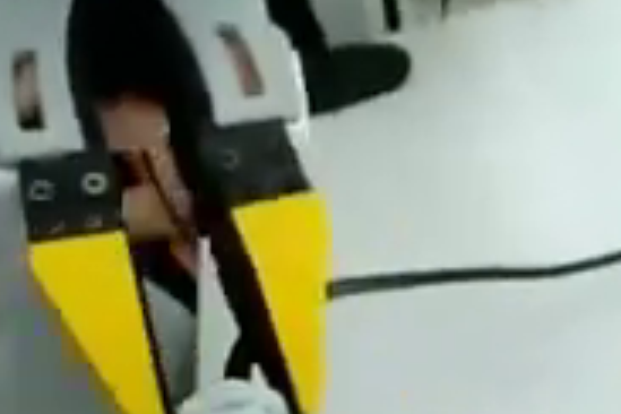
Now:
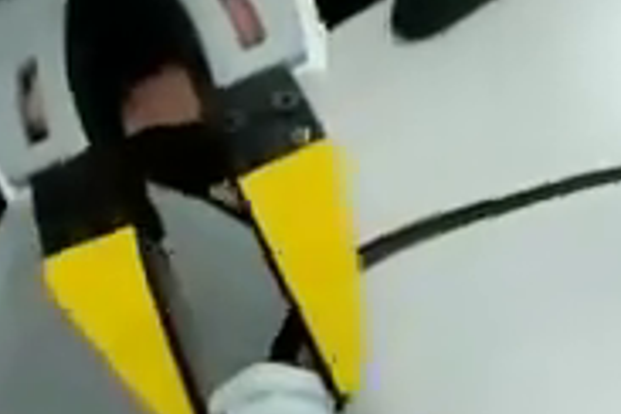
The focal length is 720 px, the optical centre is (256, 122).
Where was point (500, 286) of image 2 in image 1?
[363, 358]
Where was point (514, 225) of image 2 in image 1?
[383, 304]
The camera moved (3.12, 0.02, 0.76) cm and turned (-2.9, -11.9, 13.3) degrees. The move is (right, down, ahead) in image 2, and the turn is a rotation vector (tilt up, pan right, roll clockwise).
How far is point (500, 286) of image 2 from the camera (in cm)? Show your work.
Same point in image 1: (363, 358)
Lens distortion: too large to triangulate
Depth ≈ 31.6 cm
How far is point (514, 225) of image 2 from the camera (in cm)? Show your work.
Same point in image 1: (383, 304)
Lens distortion: too large to triangulate
Depth ≈ 34.0 cm
